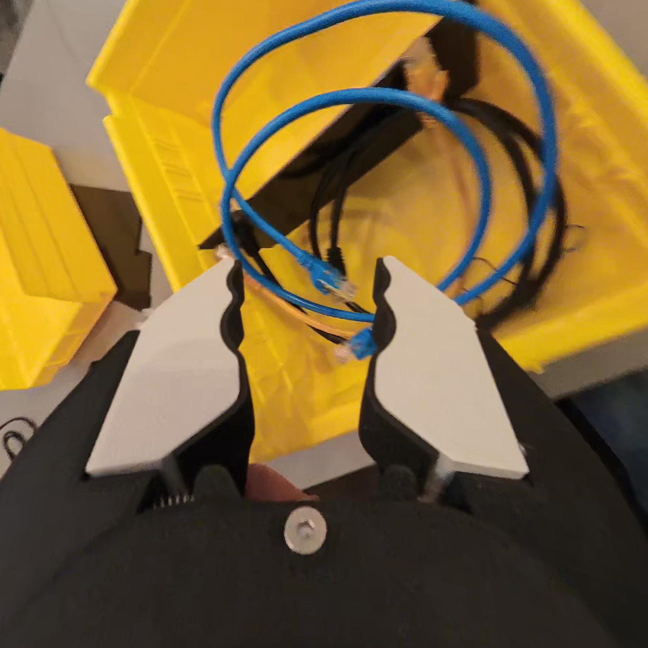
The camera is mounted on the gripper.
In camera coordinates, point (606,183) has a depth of 0.141 meters.
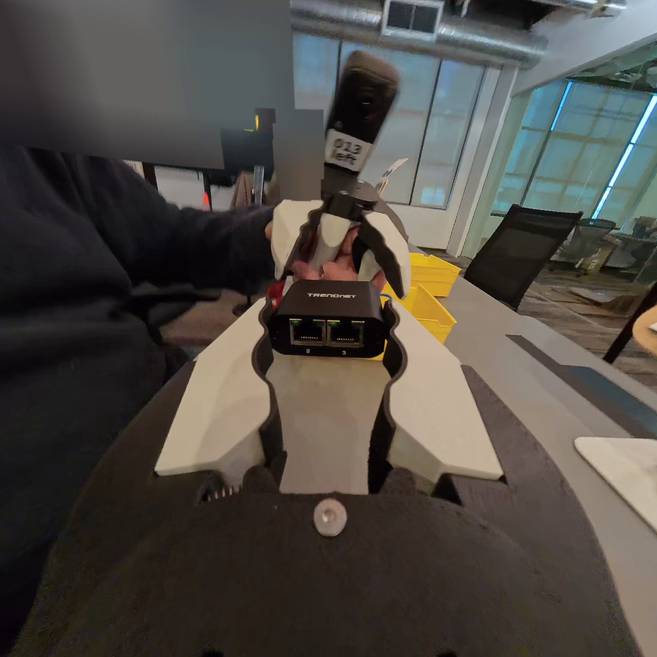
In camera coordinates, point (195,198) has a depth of 4.647 meters.
